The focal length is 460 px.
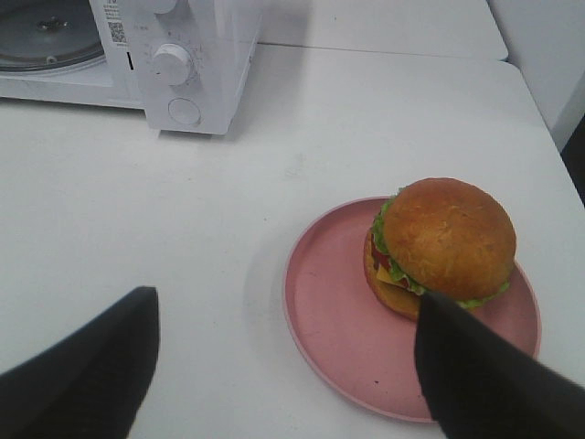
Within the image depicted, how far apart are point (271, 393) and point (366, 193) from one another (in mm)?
231

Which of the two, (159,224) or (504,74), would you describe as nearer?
(159,224)

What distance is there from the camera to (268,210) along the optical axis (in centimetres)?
47.0

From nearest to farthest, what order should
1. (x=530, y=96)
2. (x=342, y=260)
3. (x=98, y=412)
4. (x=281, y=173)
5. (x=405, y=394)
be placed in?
(x=98, y=412) < (x=405, y=394) < (x=342, y=260) < (x=281, y=173) < (x=530, y=96)

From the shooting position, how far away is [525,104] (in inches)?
23.85

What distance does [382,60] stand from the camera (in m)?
0.675

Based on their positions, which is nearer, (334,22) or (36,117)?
(36,117)

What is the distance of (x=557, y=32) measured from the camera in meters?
0.582

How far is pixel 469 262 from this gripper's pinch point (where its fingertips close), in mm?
241

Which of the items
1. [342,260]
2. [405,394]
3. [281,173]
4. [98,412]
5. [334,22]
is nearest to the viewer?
[98,412]

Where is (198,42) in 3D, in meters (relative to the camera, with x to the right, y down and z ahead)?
(-0.092, -0.157, 0.449)

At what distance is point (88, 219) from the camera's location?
18.04 inches

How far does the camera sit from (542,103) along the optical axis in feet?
1.980

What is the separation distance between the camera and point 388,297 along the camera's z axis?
1.237 feet

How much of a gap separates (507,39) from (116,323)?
2.600 feet

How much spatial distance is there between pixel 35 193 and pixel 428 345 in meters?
0.478

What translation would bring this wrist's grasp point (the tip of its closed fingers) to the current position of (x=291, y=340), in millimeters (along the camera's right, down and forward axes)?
(-1, 81, 254)

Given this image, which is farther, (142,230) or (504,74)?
(504,74)

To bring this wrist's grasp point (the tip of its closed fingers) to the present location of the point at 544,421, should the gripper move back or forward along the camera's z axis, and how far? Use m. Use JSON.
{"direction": "back", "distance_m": 0.051}

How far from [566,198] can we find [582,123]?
0.421 feet

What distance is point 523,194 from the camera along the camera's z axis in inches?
19.47

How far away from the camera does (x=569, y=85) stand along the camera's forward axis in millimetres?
544

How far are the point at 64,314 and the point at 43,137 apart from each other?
0.820 feet

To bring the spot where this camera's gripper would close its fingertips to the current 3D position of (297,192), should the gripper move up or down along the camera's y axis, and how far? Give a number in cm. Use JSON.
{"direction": "up", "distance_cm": 4.3}

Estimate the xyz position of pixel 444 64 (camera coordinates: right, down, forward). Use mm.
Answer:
(221, -202, 670)

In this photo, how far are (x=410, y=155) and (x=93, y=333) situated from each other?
485 millimetres

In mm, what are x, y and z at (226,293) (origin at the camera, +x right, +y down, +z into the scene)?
(-59, 79, 404)
